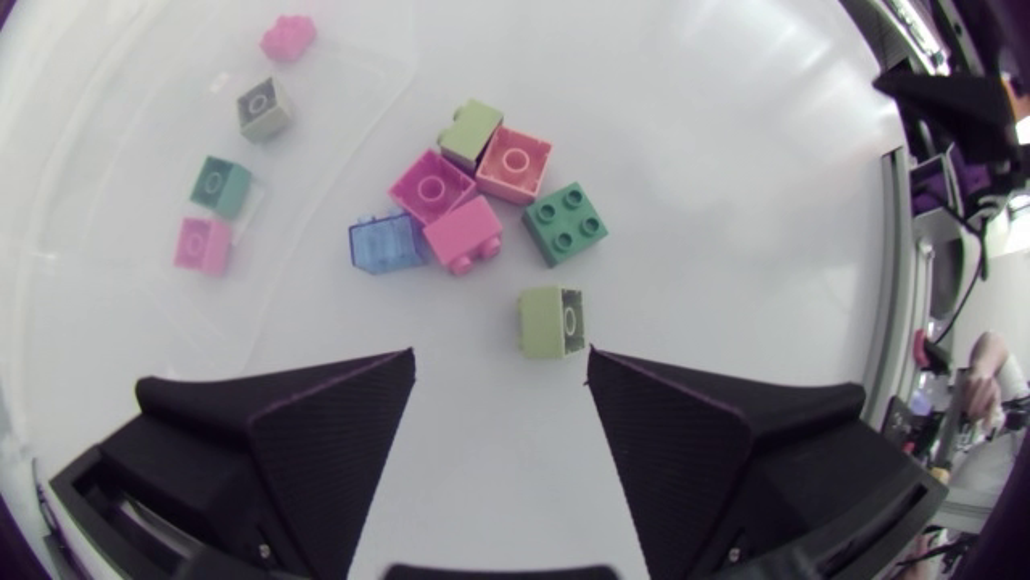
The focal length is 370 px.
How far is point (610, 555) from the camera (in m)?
0.166
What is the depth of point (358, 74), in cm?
20.5
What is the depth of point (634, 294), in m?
0.191
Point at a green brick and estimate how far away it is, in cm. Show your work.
Location: (564, 223)
Opposite edges: (547, 197), (579, 250)
Span in the image = sqrt((579 - 547)**2 + (250 - 197)**2) = 62 px
Real span ~ 3.0 cm
Depth = focal length * real span / span in the image = 370 * 3.0 / 62 = 17.9 cm
